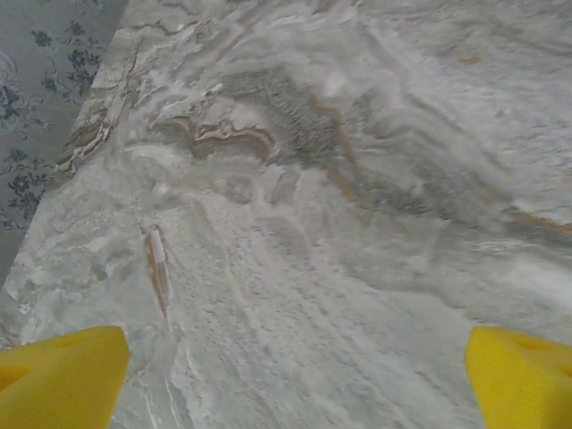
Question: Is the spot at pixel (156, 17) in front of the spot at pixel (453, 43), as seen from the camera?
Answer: No

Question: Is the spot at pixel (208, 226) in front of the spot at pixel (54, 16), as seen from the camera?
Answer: Yes

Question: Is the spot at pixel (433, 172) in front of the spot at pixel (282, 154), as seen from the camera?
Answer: Yes

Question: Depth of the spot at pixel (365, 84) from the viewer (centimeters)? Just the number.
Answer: 18.0

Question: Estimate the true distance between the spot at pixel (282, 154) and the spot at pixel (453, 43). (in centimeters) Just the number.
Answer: 10.0

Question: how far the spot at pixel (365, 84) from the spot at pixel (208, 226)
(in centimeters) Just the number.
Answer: 11.1

